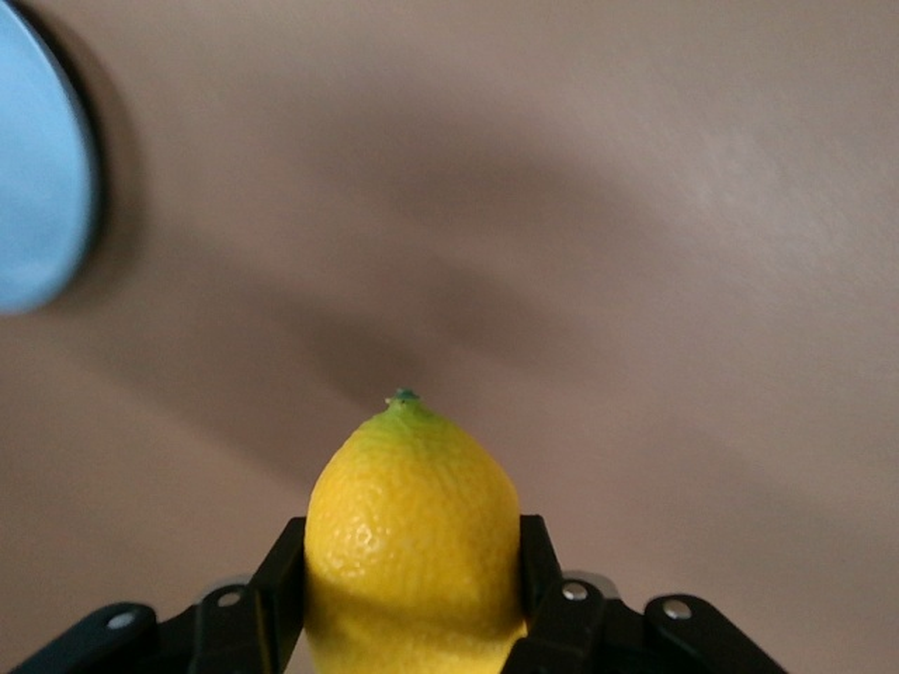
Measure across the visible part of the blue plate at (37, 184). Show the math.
True span: about 15.1 cm
Edge pixels: (49, 49), (49, 301)
Apparent span = 301 - 49 = 252 px
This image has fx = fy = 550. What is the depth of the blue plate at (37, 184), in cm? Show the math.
Distance = focal length * true span / apparent span = 550 * 15.1 / 252 = 33.0 cm
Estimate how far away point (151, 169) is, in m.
0.317
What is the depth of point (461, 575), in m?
0.117
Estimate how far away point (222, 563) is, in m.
0.394
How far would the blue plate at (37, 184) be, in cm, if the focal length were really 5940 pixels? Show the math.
Distance = focal length * true span / apparent span = 5940 * 15.1 / 252 = 355.9 cm
